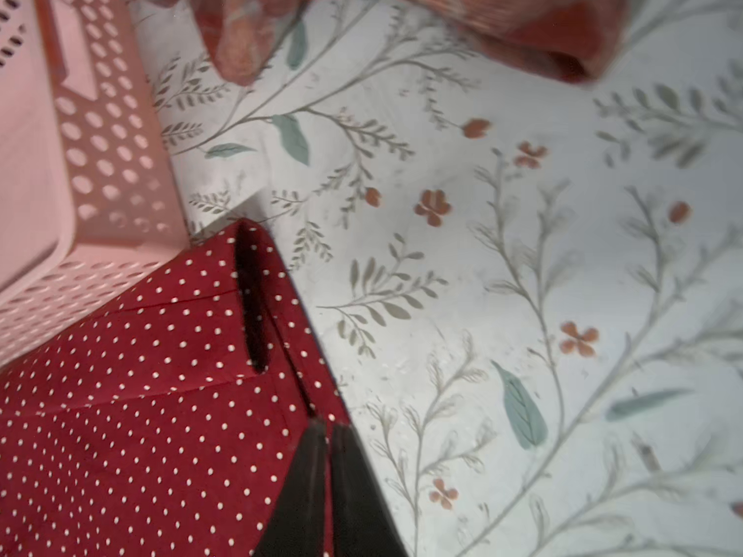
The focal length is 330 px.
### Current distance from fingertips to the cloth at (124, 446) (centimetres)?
23.1

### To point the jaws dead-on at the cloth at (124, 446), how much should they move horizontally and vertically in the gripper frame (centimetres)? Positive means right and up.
-15.6, -14.0

